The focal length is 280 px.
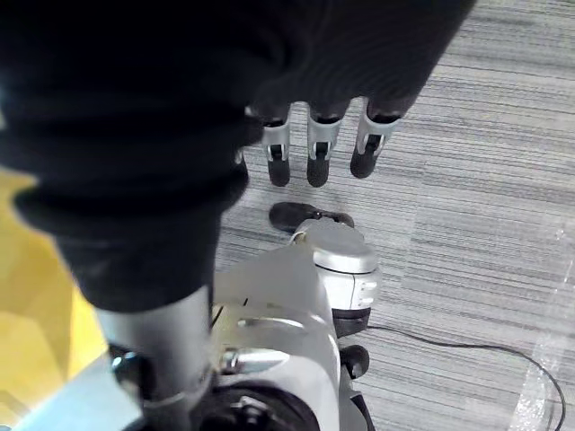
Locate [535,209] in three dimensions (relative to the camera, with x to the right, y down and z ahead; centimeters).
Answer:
(50.8, -4.2, 54.3)

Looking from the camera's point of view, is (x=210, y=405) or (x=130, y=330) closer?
(x=130, y=330)

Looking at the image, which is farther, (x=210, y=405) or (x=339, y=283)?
(x=339, y=283)

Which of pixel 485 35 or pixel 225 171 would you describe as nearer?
pixel 225 171

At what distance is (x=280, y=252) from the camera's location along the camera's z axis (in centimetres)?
28.3

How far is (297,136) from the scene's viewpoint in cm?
61.0

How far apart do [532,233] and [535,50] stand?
1.125ft

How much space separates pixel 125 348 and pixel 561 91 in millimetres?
781

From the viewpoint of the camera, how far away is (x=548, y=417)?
566 mm

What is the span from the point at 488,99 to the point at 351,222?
0.344m

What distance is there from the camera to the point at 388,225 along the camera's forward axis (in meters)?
0.598

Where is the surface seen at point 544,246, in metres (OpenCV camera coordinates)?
(0.529, 0.029, 0.546)

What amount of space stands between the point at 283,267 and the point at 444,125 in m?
0.508

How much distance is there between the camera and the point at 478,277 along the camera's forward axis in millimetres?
576

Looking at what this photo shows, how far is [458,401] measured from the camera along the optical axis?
0.607 metres

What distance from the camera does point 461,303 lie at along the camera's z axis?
1.926 feet

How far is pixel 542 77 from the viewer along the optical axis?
1.693ft
